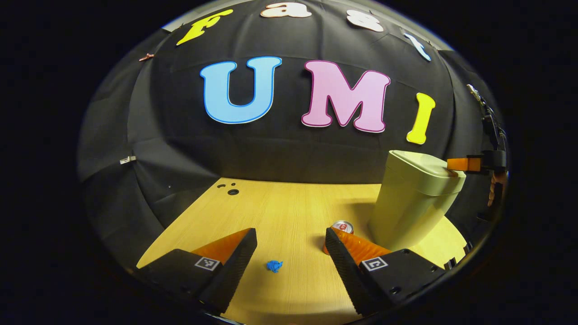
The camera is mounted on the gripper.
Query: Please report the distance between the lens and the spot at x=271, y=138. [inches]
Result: around 21.9 in
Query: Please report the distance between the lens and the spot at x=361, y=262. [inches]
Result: around 2.8 in
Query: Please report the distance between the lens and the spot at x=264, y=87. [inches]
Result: around 18.2 in
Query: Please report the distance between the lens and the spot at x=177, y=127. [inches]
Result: around 20.3 in
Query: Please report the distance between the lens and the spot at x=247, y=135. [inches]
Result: around 21.7 in
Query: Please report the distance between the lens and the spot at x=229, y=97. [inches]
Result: around 18.7 in
